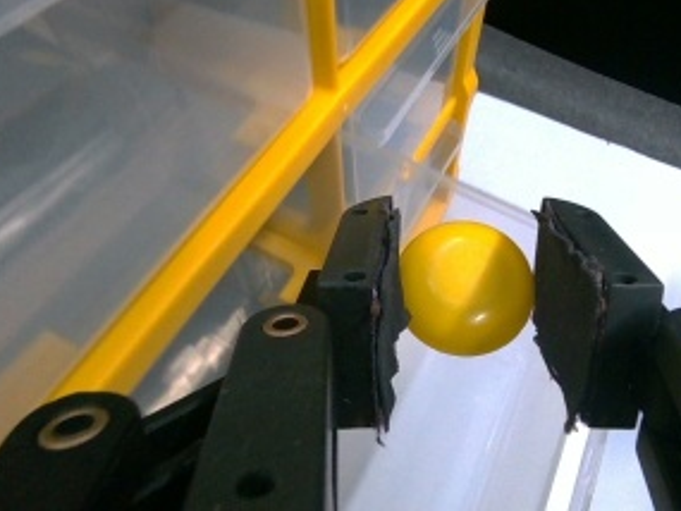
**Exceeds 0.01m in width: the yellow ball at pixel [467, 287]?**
Yes

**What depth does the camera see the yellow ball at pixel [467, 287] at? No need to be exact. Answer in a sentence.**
Its depth is about 0.09m.

